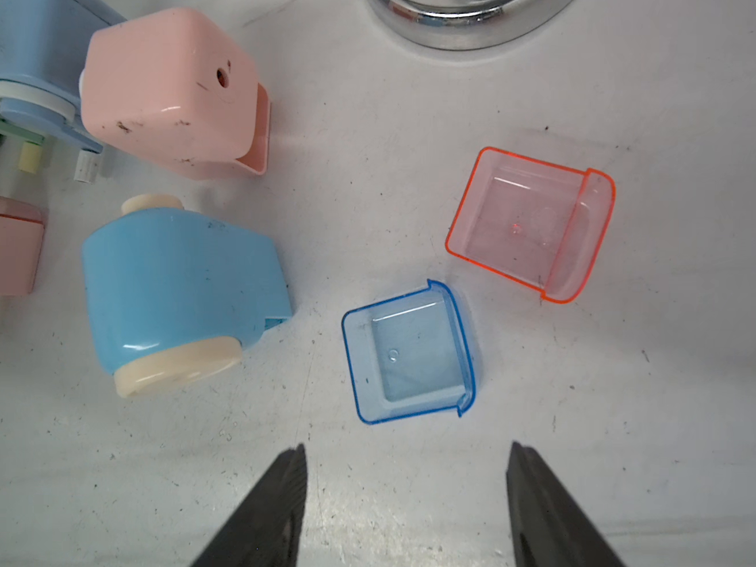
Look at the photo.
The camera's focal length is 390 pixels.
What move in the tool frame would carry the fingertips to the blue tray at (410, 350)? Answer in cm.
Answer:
Move 0.1 cm right, 4.8 cm down and 10.0 cm forward.
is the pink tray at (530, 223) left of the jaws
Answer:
no
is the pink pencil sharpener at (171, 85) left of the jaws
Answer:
yes
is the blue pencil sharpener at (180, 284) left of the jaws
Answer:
yes
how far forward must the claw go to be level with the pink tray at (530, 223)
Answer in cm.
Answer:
Something like 12.3 cm.
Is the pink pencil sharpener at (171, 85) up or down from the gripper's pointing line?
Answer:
It's up.
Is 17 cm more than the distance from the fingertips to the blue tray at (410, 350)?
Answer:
yes
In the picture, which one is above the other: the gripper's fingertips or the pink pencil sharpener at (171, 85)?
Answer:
The pink pencil sharpener at (171, 85) appears above the gripper's fingertips in the picture.
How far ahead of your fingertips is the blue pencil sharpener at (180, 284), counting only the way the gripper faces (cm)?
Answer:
I'd say 7.3 cm.
